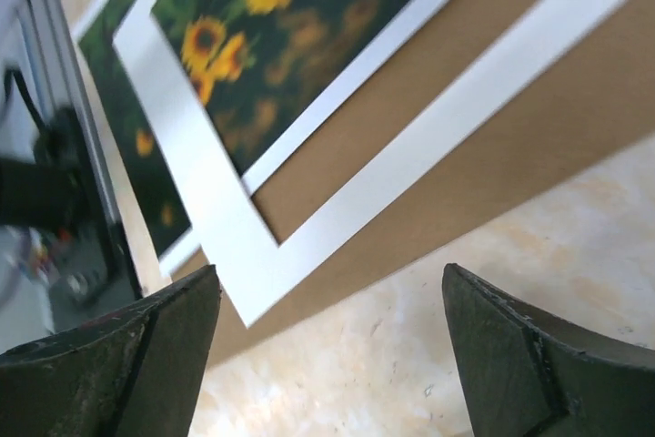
For alignment with the brown backing board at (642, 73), the direction of travel is right.
Measured along the approach axis, the fingertips are short of the brown backing board by 0.07 m.
